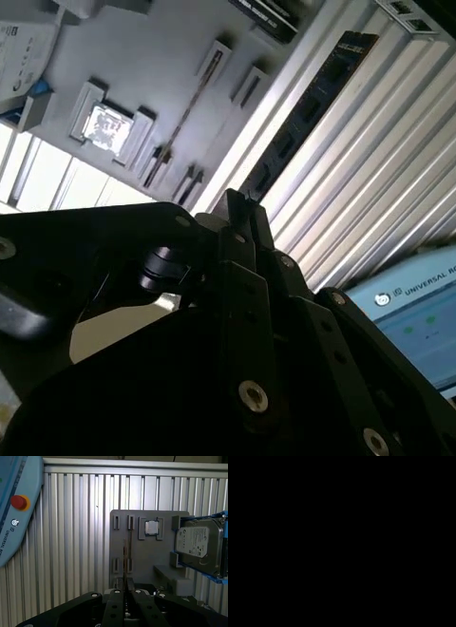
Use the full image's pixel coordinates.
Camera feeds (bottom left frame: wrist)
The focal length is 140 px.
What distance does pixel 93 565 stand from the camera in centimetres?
37.8

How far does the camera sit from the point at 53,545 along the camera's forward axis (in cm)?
37.0

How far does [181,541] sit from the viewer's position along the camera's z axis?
0.33m

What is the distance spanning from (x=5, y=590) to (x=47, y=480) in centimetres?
31.7

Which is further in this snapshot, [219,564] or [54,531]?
[54,531]

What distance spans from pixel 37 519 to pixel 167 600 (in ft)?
1.21

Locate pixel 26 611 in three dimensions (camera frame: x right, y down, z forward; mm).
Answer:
(-244, 192, 388)

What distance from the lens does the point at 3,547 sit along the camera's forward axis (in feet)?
1.10

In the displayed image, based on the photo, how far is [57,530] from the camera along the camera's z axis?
1.201 feet

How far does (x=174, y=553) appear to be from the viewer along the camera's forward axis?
349mm

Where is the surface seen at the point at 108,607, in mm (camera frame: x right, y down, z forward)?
(-4, 40, 87)

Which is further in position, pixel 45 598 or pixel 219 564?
pixel 45 598

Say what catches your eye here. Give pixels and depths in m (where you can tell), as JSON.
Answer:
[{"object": "ram", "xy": [124, 559]}, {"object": "teach pendant", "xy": [14, 509], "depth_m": 0.326}, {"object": "grey fixture tray", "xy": [142, 559], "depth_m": 0.372}, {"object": "ribbed metal table", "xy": [71, 545], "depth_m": 0.371}]

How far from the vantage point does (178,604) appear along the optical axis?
0.301 ft

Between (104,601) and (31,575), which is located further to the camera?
(31,575)

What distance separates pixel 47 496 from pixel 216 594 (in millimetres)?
534

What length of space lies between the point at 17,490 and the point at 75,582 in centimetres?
26.6

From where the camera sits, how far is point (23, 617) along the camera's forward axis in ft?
1.28
